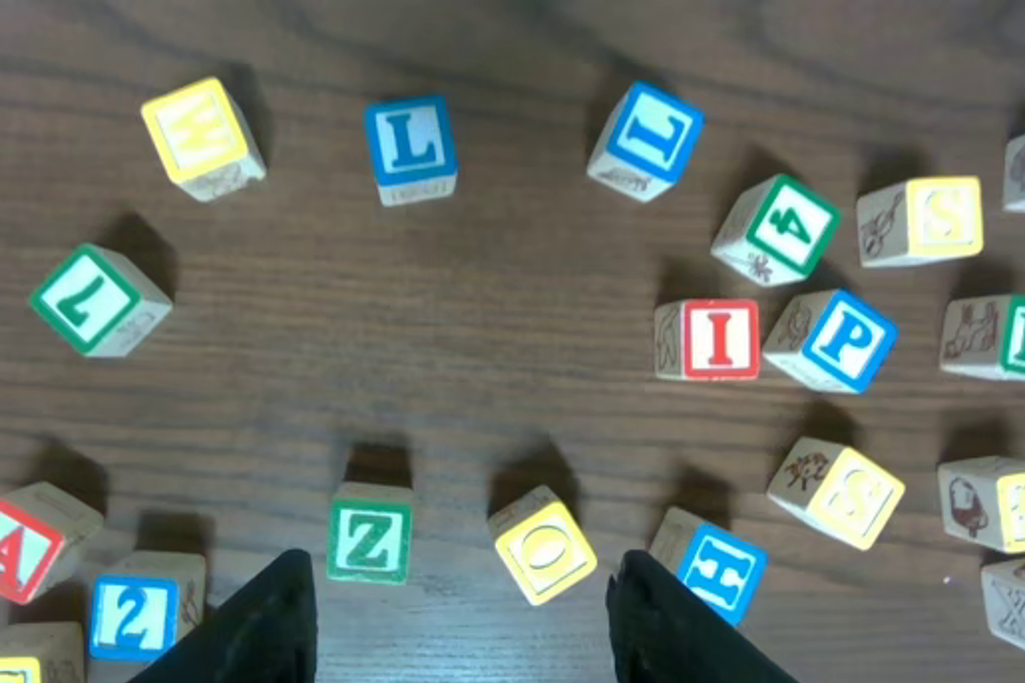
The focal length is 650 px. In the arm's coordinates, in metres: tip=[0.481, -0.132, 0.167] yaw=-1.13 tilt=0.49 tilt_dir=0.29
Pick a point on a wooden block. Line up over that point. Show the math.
Wooden block: at (36, 528)
Where the gripper would land: (421, 454)
Error right in the picture ≈ -0.136 m
Error up in the picture ≈ -0.024 m
Picture right, in the arm's axes = (cos(yaw), sin(yaw)) = (cos(-1.13), sin(-1.13)) = (0.427, -0.904)
Picture up, in the arm's axes = (-sin(yaw), cos(yaw)) = (0.904, 0.427)
Move = error right × picture right + error up × picture up = -0.136 × (0.427, -0.904) + (-0.024) × (0.904, 0.427) = (-0.080, 0.113) m
Target = tip + move = (0.481, -0.132) + (-0.080, 0.113) = (0.401, -0.019) m
Length of the move = √((-0.080)² + 0.113²) = 0.138 m
Lined up before moving (within 0.02 m)? 0.138 ≥ 0.02, so no
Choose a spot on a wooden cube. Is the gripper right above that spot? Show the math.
Wooden cube: at (540, 540)
Where the gripper would land: (421, 454)
Error right in the picture ≈ 0.044 m
Error up in the picture ≈ -0.029 m
Picture right, in the arm's axes = (cos(yaw), sin(yaw)) = (cos(-1.13), sin(-1.13)) = (0.427, -0.904)
Picture up, in the arm's axes = (-sin(yaw), cos(yaw)) = (0.904, 0.427)
Move = error right × picture right + error up × picture up = 0.044 × (0.427, -0.904) + (-0.029) × (0.904, 0.427) = (-0.007, -0.052) m
Target = tip + move = (0.481, -0.132) + (-0.007, -0.052) = (0.474, -0.184) m
Length of the move = √((-0.007)² + (-0.052)²) = 0.052 m
Lined up (within 0.02 m)? 0.052 ≥ 0.02, so no
